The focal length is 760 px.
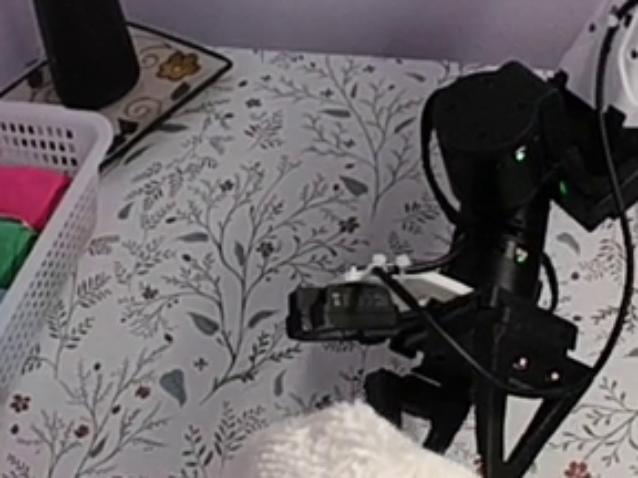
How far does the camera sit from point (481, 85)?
0.397 m

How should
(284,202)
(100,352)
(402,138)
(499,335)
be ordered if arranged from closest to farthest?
(499,335), (100,352), (284,202), (402,138)

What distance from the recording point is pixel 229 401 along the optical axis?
548 millimetres

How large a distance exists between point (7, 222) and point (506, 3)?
0.567 m

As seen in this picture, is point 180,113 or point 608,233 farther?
point 180,113

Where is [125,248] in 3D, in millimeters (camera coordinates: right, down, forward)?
(-172, 11, 658)

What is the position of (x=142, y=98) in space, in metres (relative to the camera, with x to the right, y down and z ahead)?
(-0.191, -0.150, 0.791)

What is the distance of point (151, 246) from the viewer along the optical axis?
65.8 cm

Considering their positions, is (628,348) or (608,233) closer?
(628,348)

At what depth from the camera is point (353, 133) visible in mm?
744

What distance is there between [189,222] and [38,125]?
0.162 metres

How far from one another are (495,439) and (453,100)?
0.178 metres

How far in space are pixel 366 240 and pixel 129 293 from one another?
207 mm

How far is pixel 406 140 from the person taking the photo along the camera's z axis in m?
0.732

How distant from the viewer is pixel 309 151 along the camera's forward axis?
733mm

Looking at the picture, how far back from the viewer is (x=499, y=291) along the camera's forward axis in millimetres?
375

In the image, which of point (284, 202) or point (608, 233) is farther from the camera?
point (284, 202)

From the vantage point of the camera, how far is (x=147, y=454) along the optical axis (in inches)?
20.47

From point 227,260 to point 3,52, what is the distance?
418 millimetres

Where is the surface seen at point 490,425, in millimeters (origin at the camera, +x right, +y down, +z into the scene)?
(80, 89, 344)

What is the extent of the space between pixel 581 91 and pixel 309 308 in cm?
21.2

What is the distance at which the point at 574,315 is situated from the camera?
57.4 cm

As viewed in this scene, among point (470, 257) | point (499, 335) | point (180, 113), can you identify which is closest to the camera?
point (499, 335)
